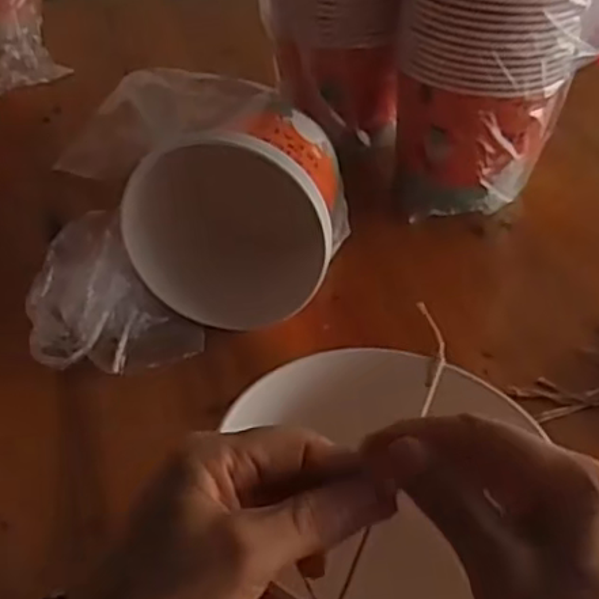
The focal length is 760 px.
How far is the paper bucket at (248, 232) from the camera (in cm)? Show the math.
Opposite edges: (119, 216), (347, 216)
Actual size ~ 19.4 cm
Size in pixels = 347 - 119 = 228 px
Distance from the camera = focal length * actual size / size in pixels = 760 * 19.4 / 228 = 64.7 cm
